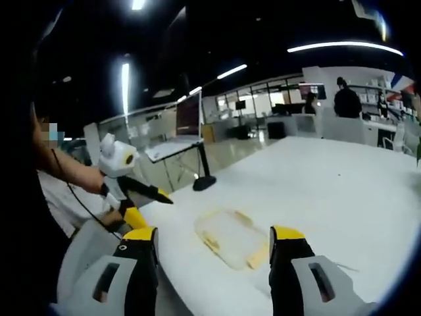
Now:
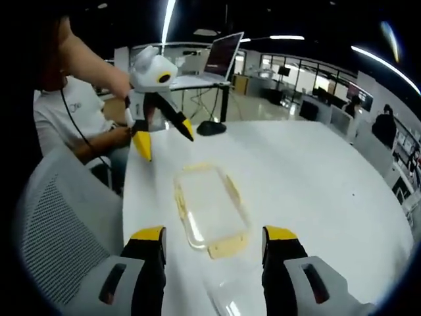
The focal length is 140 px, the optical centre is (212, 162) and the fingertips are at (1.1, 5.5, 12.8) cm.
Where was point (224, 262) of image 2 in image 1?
[263, 267]
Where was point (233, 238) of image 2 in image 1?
[261, 248]
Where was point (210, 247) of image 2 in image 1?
[248, 259]
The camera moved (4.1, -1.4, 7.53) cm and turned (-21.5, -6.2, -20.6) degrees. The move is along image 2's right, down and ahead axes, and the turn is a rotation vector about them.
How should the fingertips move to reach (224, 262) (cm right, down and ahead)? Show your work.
In image 1: (263, 267)
Lens distortion: too large to triangulate
Depth: about 16.9 cm
Right of the camera: about 1.8 cm
Down from the camera: about 14.9 cm
From the fingertips = (right, down, depth) - fingertips = (1.8, 14.9, 16.9) - (1.1, 5.5, 12.8) = (0.7, 9.4, 4.1) cm
If I closed now, would that point be between the fingertips? no
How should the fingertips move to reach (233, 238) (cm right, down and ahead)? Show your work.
In image 1: (261, 248)
Lens distortion: too large to triangulate
Depth: about 20.1 cm
Right of the camera: about 3.4 cm
Down from the camera: about 12.3 cm
From the fingertips = (right, down, depth) - fingertips = (3.4, 12.3, 20.1) - (1.1, 5.5, 12.8) = (2.3, 6.8, 7.3) cm
If I closed now, would that point be between the fingertips? no
